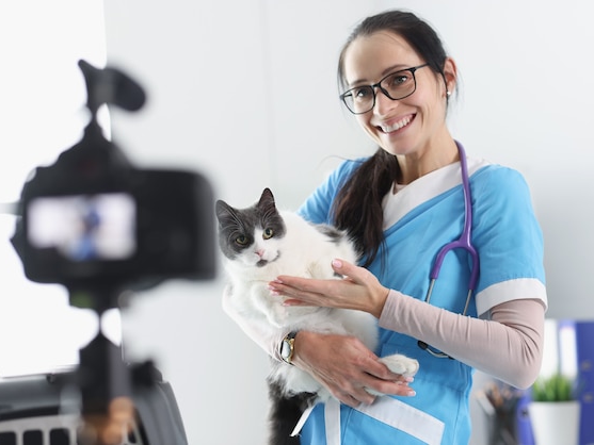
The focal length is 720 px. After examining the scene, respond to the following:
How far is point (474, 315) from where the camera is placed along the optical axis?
3.85 ft

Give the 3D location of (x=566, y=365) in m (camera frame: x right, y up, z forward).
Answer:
(0.90, -0.48, 2.39)

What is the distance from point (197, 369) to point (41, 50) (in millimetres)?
1399

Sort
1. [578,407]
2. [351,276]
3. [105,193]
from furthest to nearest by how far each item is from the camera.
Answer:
[578,407] → [351,276] → [105,193]

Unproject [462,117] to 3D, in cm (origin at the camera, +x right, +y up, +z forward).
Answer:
(69, 44, 301)

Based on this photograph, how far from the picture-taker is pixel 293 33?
9.53 ft

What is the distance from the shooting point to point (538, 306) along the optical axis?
1.05 meters

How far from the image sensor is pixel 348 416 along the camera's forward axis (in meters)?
1.11

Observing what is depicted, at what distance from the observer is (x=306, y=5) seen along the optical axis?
2.96m

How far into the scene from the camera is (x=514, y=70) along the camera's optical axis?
2813 millimetres

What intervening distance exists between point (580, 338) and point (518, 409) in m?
0.34

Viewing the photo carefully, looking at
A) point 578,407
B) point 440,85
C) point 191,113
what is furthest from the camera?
point 578,407

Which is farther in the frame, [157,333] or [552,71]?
[552,71]

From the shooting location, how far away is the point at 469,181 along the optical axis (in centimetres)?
119

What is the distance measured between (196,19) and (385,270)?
1197 millimetres

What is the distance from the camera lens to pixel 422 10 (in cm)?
318

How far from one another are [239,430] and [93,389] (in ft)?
5.39

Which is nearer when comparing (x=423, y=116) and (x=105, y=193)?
(x=105, y=193)

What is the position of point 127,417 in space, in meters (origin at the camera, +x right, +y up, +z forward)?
(-0.07, -0.08, 0.29)

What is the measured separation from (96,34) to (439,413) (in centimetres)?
74

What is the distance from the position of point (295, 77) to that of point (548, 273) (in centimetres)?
124

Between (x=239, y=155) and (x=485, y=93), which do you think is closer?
(x=239, y=155)

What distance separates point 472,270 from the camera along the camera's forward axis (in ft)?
3.75
